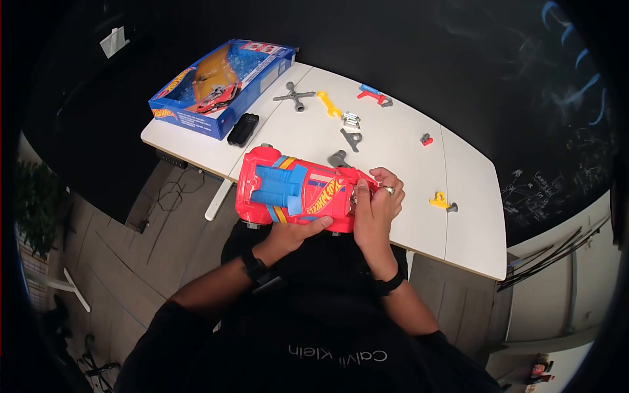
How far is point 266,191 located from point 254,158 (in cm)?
5.0

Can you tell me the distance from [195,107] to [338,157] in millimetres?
393

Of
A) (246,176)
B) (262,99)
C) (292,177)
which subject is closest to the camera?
(246,176)

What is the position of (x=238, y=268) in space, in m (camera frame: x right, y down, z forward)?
(-0.139, 0.117, 0.311)

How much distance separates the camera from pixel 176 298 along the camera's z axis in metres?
0.256

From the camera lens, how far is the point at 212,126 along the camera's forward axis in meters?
0.427

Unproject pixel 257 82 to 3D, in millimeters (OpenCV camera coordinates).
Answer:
(-186, -349, 504)

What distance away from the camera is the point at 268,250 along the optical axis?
328 mm

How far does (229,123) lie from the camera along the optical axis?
0.473 meters

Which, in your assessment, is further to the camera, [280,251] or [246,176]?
[280,251]

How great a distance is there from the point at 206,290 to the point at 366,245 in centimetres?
27.6

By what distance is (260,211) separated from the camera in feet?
0.874

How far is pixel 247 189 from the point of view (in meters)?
0.261

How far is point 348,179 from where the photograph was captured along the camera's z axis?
1.041ft

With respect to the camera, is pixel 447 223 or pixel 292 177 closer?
pixel 292 177

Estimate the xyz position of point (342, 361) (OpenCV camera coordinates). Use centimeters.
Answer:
(2.8, 19.8, 18.7)

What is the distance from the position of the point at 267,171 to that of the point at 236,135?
0.268 metres

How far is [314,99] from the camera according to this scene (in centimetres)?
60.5

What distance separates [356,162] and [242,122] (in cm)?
32.9

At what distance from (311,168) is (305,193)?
1.41 inches

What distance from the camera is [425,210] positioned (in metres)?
0.520

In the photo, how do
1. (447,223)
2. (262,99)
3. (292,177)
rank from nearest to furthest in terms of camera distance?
1. (292,177)
2. (447,223)
3. (262,99)
